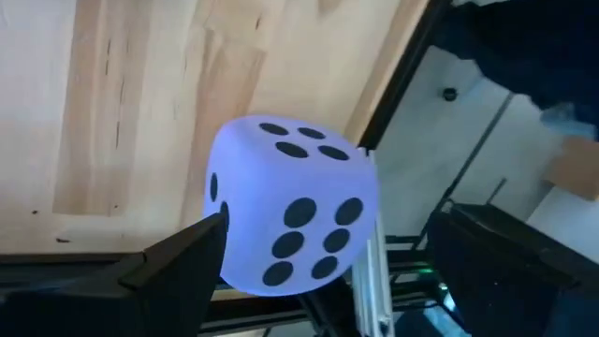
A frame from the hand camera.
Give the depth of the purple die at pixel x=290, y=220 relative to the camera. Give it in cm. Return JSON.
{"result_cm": 13.6}

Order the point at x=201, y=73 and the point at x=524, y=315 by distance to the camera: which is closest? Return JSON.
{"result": "point at x=524, y=315"}

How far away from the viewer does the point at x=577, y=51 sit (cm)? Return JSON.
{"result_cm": 53.7}

